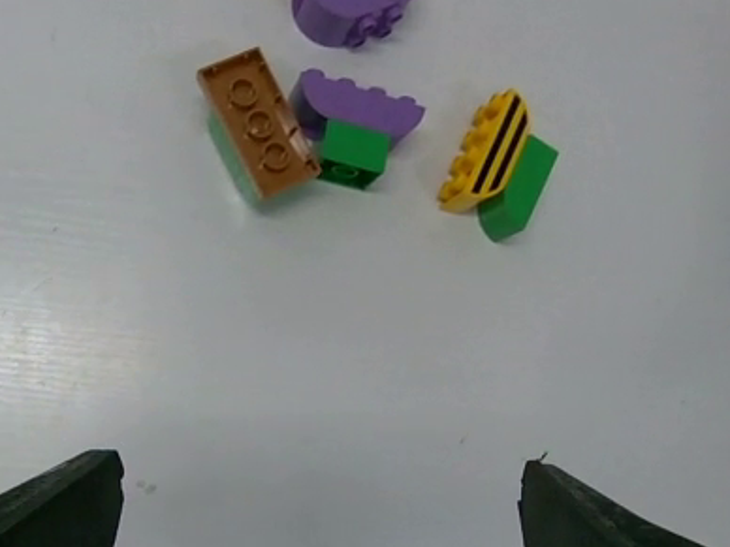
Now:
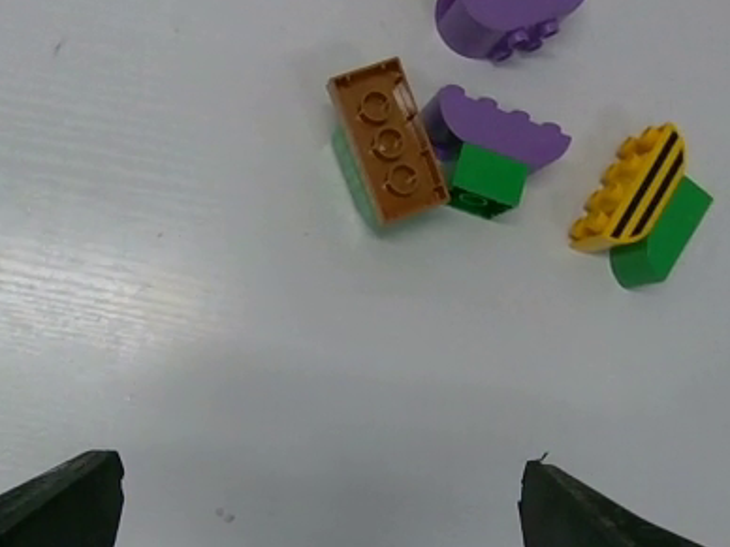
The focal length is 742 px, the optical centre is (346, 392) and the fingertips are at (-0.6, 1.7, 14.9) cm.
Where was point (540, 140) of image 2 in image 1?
[398, 112]
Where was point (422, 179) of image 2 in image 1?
[293, 154]
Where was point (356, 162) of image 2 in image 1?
[232, 146]
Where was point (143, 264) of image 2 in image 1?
[42, 258]
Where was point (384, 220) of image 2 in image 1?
[263, 197]
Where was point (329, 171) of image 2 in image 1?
[208, 156]
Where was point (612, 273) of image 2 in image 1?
[481, 229]
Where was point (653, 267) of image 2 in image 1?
[513, 219]
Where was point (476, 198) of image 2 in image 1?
[347, 169]
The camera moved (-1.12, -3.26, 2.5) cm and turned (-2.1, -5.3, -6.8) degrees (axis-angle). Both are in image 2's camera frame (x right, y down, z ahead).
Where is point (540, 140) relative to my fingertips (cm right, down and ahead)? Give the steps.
In image 1: (398, 112)
Lens distortion: small
With the camera's turn undone = (398, 112) rotated by (2.1, 5.3, 6.8) degrees = (504, 89)
Parallax in y = 89 - 140 = -51 px
Pixels from centre = 89 - 392 = -303 px
Depth = (focal length × move down - pixels from centre × move ahead) / parallax = (742 × (-3.26) - (-303) × 2.5) / (-51) = (-2418.92 - (-757.5)) / (-51) = -1661.42 / (-51) = 32.6 cm
Right of the camera = (x - centre x) × depth / focal length = (540 - 346) × 32.6 / 742 = 8.5 cm
Down from the camera = (y - centre y) × depth / focal length = (140 - 392) × 32.6 / 742 = -11.1 cm
Offset = (right, down, depth) - fingertips = (8.5, -11.1, 32.6) - (-0.6, 1.7, 14.9) = (9.1, -12.8, 17.7) cm
Between the fingers? no
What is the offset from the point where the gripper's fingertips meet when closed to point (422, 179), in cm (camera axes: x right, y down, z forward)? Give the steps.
In image 1: (293, 154)
Lens distortion: small
With the camera's turn undone = (293, 154) rotated by (2.1, 5.3, 6.8) degrees = (392, 123)
Parallax in y = 123 - 179 = -56 px
Pixels from centre = 123 - 392 = -269 px
Depth = (focal length × move down - pixels from centre × move ahead) / parallax = (742 × (-3.26) - (-269) × 2.5) / (-56) = (-2418.92 - (-672.5)) / (-56) = -1746.42 / (-56) = 31.2 cm
Right of the camera = (x - centre x) × depth / focal length = (422 - 346) × 31.2 / 742 = 3.2 cm
Down from the camera = (y - centre y) × depth / focal length = (179 - 392) × 31.2 / 742 = -9.0 cm
Offset = (right, down, depth) - fingertips = (3.2, -9.0, 31.2) - (-0.6, 1.7, 14.9) = (3.8, -10.7, 16.3) cm
Between the fingers? no
